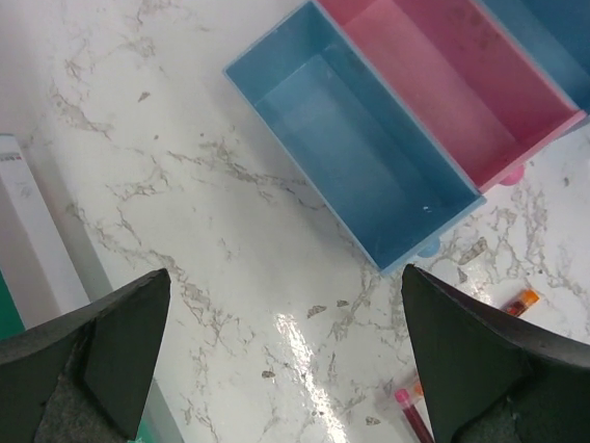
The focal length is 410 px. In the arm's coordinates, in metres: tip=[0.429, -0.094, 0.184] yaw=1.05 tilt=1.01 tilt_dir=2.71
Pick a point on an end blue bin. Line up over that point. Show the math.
End blue bin: at (384, 178)
Going straight down, the gripper lands at: (317, 277)
Offset right in the image: about 0.053 m
Offset up in the image: about 0.076 m
Image right, in the arm's axes = (cos(yaw), sin(yaw)) = (cos(1.05), sin(1.05)) = (0.498, 0.867)
Image up, in the arm's axes = (-sin(yaw), cos(yaw)) = (-0.867, 0.498)
Move = offset right * image right + offset up * image up = 0.053 * (0.498, 0.867) + 0.076 * (-0.867, 0.498) = (-0.039, 0.084) m
Goal = tip + move = (0.429, -0.094) + (-0.039, 0.084) = (0.390, -0.010) m
Length of the move = sqrt((-0.039)^2 + 0.084^2) = 0.093 m
Lined up before moving (within 0.02 m)? 0.093 >= 0.02, so no
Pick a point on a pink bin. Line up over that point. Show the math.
Pink bin: at (467, 82)
Going straight down, the gripper lands at: (317, 277)
Offset right in the image: about 0.119 m
Offset up in the image: about 0.148 m
Image right, in the arm's axes = (cos(yaw), sin(yaw)) = (cos(1.05), sin(1.05)) = (0.498, 0.867)
Image up, in the arm's axes = (-sin(yaw), cos(yaw)) = (-0.867, 0.498)
Move = offset right * image right + offset up * image up = 0.119 * (0.498, 0.867) + 0.148 * (-0.867, 0.498) = (-0.069, 0.177) m
Goal = tip + move = (0.429, -0.094) + (-0.069, 0.177) = (0.360, 0.083) m
Length of the move = sqrt((-0.069)^2 + 0.177^2) = 0.190 m
Lined up before moving (within 0.02 m)? 0.190 >= 0.02, so no
